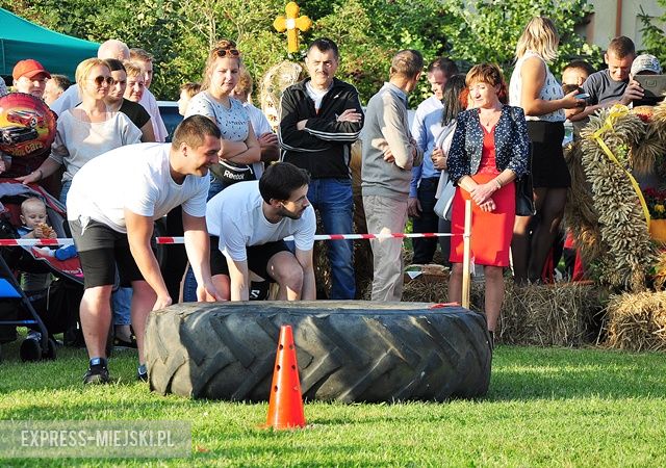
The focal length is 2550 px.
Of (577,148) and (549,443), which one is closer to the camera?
(549,443)

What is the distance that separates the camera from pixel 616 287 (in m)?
21.4

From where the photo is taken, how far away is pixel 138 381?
1545cm

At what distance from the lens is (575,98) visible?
21.1 meters

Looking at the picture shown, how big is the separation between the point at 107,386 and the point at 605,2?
50457mm

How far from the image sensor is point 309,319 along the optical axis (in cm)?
1333

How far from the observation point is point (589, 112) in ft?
78.3

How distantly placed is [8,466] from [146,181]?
477 centimetres

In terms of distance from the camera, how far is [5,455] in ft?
34.3

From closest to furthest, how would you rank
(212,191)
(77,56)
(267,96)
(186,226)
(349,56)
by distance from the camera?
(186,226) → (212,191) → (267,96) → (77,56) → (349,56)

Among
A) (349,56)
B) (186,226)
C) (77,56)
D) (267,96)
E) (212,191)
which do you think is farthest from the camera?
(349,56)

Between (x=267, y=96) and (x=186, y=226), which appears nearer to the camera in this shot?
(x=186, y=226)

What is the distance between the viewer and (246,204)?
16.6 m

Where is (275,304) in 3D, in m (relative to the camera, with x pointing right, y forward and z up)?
(-0.34, 14.86, -0.41)

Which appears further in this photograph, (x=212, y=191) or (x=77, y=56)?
(x=77, y=56)

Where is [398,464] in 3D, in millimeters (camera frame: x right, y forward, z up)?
(260, 10195, -920)

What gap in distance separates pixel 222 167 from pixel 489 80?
2.19 meters

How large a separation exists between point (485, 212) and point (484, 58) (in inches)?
887

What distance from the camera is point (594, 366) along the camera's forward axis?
57.7ft

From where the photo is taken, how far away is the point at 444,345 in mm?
13687

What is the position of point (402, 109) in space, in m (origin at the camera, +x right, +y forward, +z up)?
(0.57, 21.00, 1.02)

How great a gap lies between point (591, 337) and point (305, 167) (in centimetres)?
285

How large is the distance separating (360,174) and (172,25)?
20.8m
